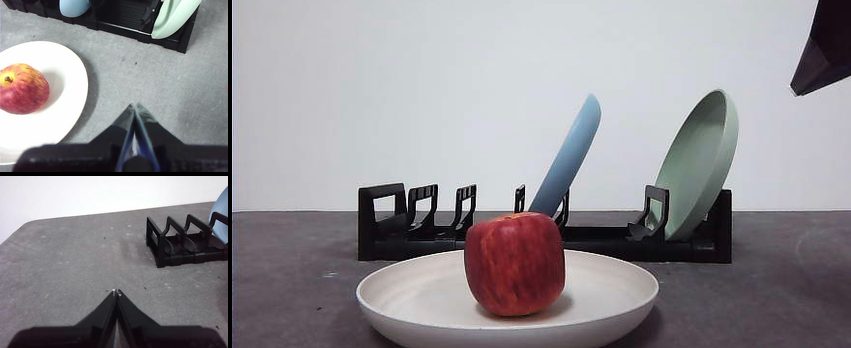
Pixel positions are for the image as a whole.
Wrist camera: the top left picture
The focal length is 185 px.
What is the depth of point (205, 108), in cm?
28.7
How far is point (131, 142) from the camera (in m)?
0.111
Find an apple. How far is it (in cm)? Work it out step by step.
Position in the image: (21, 89)
Opposite edges: (24, 63), (24, 114)
Size in the image = 114 - 63 = 51 px
Actual size: about 7.1 cm
Depth = focal length * actual size / size in the image = 185 * 7.1 / 51 = 25.8 cm
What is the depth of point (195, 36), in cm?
35.4
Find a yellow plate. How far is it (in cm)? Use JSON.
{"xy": [62, 110], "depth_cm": 29.1}
